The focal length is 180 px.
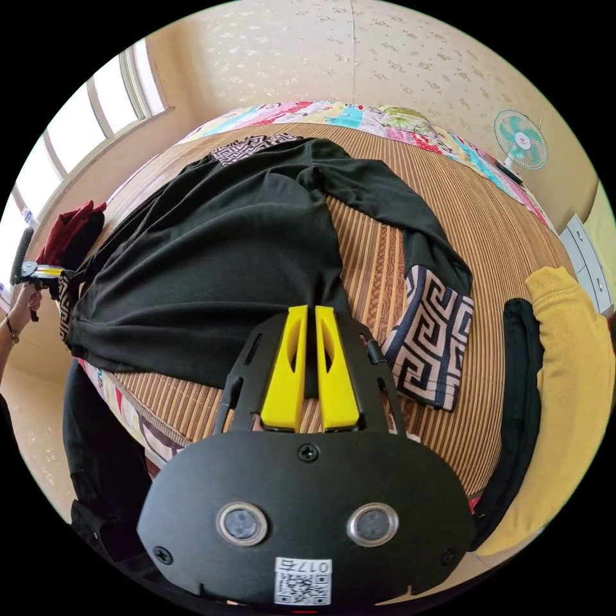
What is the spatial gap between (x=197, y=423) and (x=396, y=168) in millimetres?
629

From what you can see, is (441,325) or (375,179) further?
(375,179)

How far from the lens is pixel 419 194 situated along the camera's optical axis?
291 mm

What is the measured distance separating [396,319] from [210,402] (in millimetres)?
227

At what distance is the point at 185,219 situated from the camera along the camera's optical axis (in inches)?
10.44

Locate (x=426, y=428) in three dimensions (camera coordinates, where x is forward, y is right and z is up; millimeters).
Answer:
(142, 125, -121)

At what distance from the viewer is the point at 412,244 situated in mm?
212

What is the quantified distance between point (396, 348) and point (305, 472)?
13.0cm

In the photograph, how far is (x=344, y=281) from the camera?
21.4cm

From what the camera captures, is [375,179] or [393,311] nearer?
[393,311]

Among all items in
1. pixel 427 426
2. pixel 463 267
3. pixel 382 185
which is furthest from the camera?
pixel 382 185

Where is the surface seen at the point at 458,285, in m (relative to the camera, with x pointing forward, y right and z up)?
(0.179, 0.192, 0.035)

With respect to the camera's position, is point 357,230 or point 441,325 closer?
point 441,325

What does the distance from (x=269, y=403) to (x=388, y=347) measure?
0.386 feet

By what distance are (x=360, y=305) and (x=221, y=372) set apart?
171 millimetres

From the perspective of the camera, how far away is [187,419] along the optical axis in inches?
6.10

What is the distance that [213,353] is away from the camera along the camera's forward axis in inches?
6.94

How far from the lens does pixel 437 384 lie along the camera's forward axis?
0.143 metres

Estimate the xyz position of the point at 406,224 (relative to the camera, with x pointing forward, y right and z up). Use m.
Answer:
(0.230, 0.150, 0.134)

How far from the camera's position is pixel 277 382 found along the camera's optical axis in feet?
0.235

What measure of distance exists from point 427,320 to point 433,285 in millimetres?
42

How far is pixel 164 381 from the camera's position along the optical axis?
0.171m

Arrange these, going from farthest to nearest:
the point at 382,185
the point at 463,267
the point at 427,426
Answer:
the point at 382,185 → the point at 463,267 → the point at 427,426
